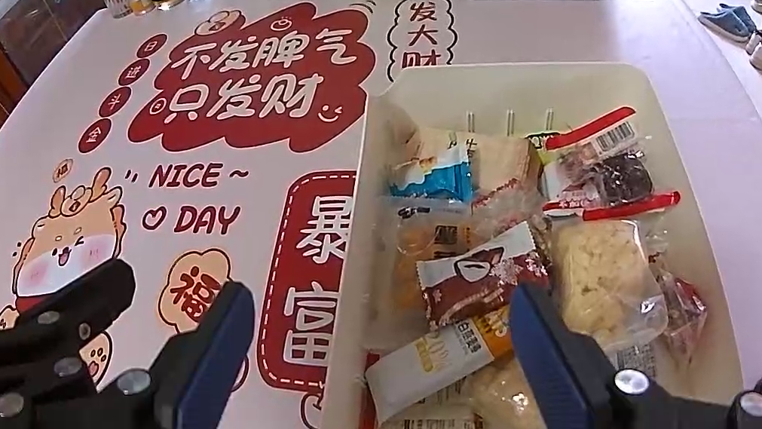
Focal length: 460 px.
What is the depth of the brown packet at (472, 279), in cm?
30.3
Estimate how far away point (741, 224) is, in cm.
32.9
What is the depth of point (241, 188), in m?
0.447
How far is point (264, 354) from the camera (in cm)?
33.4
